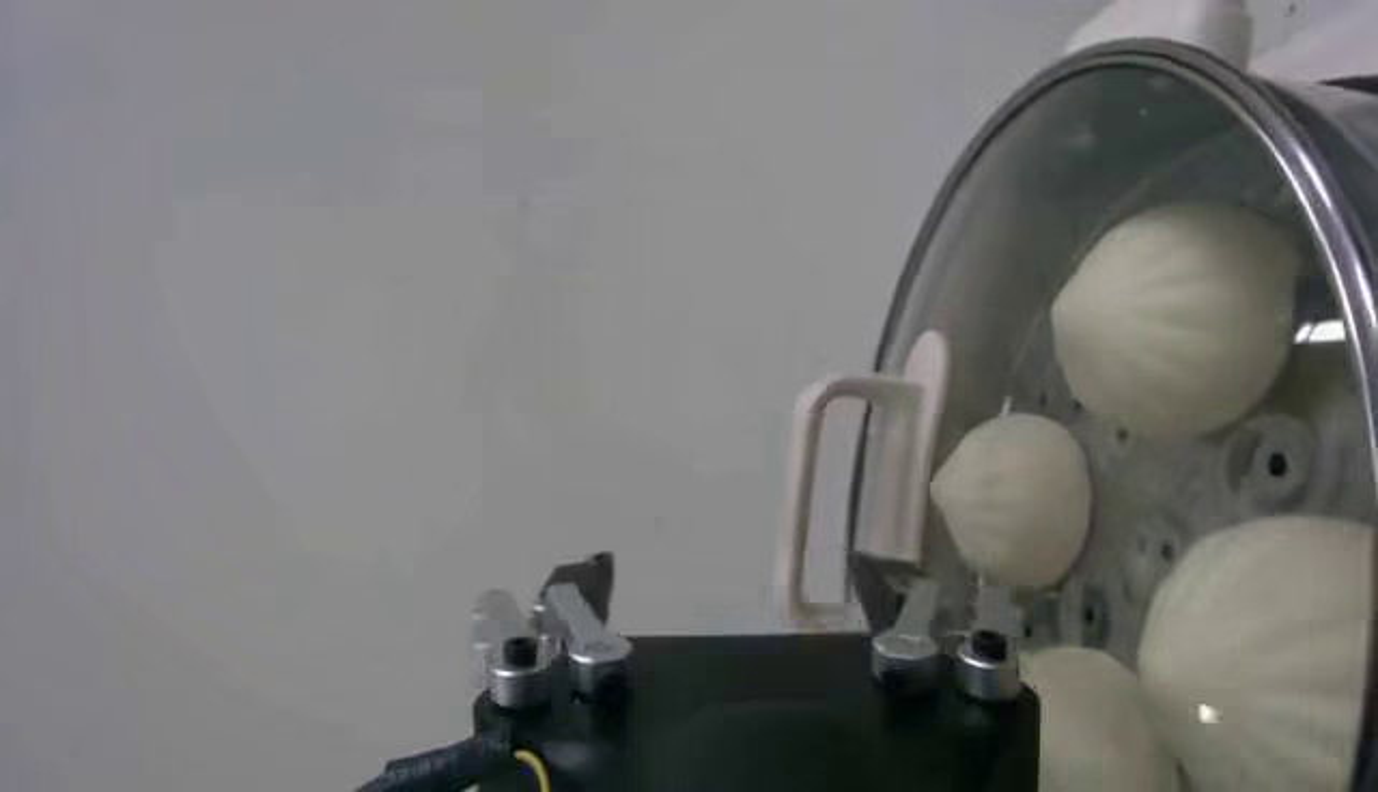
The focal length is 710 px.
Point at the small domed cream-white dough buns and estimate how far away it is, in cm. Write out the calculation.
Position in the image: (1174, 319)
Opposite edges: (1160, 438), (1183, 205)
Size in pixels = √((1183 − 1160)² + (438 − 205)²) = 234 px
True size ≈ 7.3 cm
Depth = focal length × true size ÷ size in pixels = 710 × 7.3 ÷ 234 = 22.1 cm
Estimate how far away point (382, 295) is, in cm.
53.7
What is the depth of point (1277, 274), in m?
0.201
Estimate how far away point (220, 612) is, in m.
0.537
